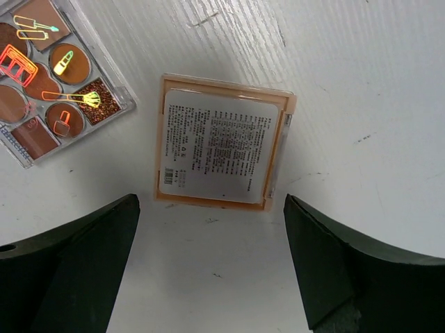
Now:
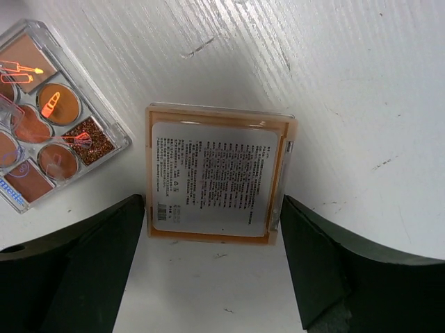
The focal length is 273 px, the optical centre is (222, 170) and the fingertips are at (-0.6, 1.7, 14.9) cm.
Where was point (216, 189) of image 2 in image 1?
[220, 156]
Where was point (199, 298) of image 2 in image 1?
[190, 263]
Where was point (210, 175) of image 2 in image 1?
[215, 142]
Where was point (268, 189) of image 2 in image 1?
[267, 158]
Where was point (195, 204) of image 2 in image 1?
[199, 169]
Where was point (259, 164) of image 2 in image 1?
[260, 134]
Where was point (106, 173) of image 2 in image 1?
[111, 133]
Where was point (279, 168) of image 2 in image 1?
[277, 139]
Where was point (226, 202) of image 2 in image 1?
[228, 169]
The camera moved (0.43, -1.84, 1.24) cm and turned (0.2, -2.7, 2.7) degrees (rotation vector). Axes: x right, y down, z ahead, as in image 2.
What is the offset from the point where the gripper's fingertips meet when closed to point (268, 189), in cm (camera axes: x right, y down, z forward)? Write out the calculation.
In image 1: (267, 158)
Lens distortion: small
With the camera's turn undone = (267, 158) rotated by (-0.2, 2.7, -2.7) degrees = (280, 156)
Parallax in y = 156 − 189 = -33 px
Pixels from centre = 156 − 170 = -14 px
Depth = (focal length × move down − pixels from centre × move ahead) / parallax = (273 × (-1.84) − (-14) × 1.24) / (-33) = (-502.32 − (-17.36)) / (-33) = -484.96 / (-33) = 14.7 cm
Right of the camera = (x − centre x) × depth / focal length = (268 − 222) × 14.7 / 273 = 2.5 cm
Down from the camera = (y − centre y) × depth / focal length = (189 − 170) × 14.7 / 273 = 1.0 cm
From the fingertips = (right, down, depth) − fingertips = (2.5, 1.0, 14.7) − (-0.6, 1.7, 14.9) = (3.1, -0.7, -0.2) cm
If I closed now, would that point be between the fingertips? maybe
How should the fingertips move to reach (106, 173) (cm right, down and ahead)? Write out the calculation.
In image 1: (111, 133)
Lens distortion: small
With the camera's turn undone = (111, 133) rotated by (-0.2, 2.7, -2.7) degrees = (124, 139)
Parallax in y = 139 − 173 = -34 px
Pixels from centre = 139 − 170 = -31 px
Depth = (focal length × move down − pixels from centre × move ahead) / parallax = (273 × (-1.84) − (-31) × 1.24) / (-34) = (-502.32 − (-38.44)) / (-34) = -463.88 / (-34) = 13.6 cm
Right of the camera = (x − centre x) × depth / focal length = (106 − 222) × 13.6 / 273 = -5.8 cm
Down from the camera = (y − centre y) × depth / focal length = (173 − 170) × 13.6 / 273 = 0.1 cm
From the fingertips = (right, down, depth) − fingertips = (-5.8, 0.1, 13.6) − (-0.6, 1.7, 14.9) = (-5.2, -1.6, -1.3) cm
If I closed now, would that point be between the fingertips? no
